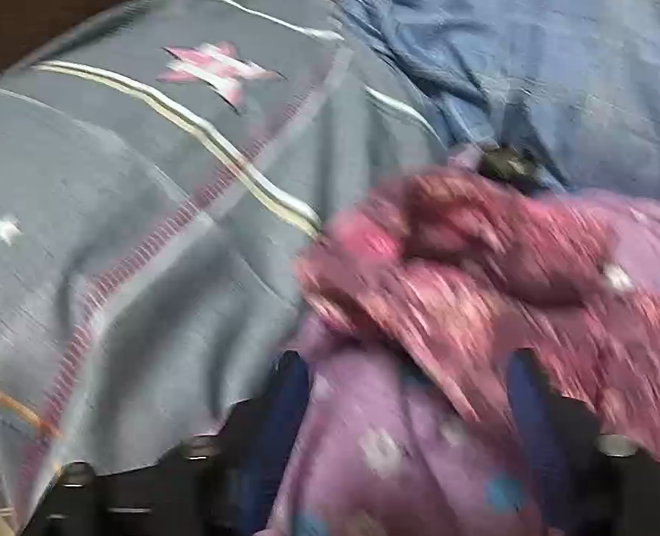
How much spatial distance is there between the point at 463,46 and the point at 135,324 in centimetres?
44.5

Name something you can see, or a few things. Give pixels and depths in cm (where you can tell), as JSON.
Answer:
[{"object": "small maroon floral-print garment", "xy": [658, 351]}, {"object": "pink star", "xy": [219, 69], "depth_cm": 42.5}]

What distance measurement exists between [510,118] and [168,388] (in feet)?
1.420

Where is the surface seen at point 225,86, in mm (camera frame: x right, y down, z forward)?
(-107, -174, 408)

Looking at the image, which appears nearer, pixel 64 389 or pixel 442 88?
pixel 64 389

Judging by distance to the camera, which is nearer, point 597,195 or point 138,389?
point 138,389

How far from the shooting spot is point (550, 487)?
0.077m

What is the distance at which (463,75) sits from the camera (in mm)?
467

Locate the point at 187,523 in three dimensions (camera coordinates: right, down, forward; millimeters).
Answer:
(-28, 46, 70)

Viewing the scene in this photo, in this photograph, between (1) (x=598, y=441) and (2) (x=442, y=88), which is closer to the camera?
(1) (x=598, y=441)

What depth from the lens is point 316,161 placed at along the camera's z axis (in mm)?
386

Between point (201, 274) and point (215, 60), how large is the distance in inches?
10.81

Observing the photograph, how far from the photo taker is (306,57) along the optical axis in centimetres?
48.0

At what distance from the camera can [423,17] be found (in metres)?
0.471

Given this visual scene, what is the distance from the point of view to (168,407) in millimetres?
234

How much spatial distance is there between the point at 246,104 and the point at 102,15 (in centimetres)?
19.8

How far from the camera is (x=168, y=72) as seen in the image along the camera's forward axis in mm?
404

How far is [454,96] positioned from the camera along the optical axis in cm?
47.5
